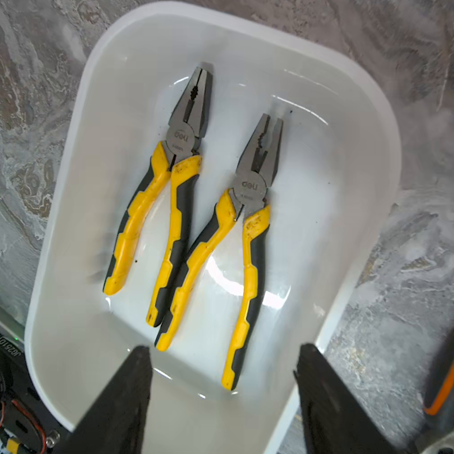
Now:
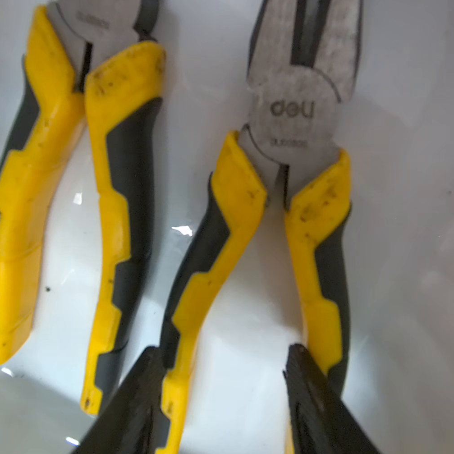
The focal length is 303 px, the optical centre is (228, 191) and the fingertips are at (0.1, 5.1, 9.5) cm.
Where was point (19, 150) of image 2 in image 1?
[142, 191]
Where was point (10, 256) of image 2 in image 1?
[128, 236]
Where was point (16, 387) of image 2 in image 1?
[111, 317]
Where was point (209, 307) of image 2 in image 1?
[205, 260]
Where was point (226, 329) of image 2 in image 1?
[211, 284]
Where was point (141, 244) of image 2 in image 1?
[185, 234]
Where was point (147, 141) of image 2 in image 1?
[191, 191]
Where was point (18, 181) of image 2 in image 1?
[140, 203]
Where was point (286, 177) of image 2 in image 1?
[243, 210]
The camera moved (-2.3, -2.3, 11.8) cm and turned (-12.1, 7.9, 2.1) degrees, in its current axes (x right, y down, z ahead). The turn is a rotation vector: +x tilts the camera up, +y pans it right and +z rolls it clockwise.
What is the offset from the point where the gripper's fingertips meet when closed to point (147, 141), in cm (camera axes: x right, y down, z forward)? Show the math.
Same point in image 1: (191, 191)
Lens distortion: small, but non-square pixels can throw off triangulation
Depth by eye ≈ 7.9 cm
Right of the camera = (x - centre x) * depth / focal length = (147 - 228) * 7.9 / 303 = -2.1 cm
Down from the camera = (y - centre y) * depth / focal length = (141 - 191) * 7.9 / 303 = -1.3 cm
From the fingertips = (right, down, depth) - fingertips = (-2.1, -1.3, 7.9) - (0.1, 5.1, 9.5) = (-2.2, -6.4, -1.6) cm
Between the fingers? no
